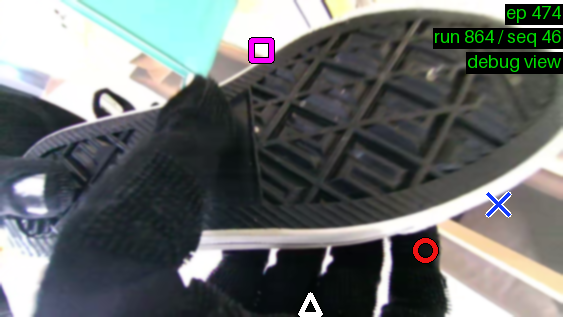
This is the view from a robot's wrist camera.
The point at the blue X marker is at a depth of fifteen inches.
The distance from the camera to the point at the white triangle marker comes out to four inches.
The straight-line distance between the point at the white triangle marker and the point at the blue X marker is seventeen inches.
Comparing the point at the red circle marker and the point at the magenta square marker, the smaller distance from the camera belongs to the point at the red circle marker.
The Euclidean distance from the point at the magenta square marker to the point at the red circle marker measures twenty-five inches.
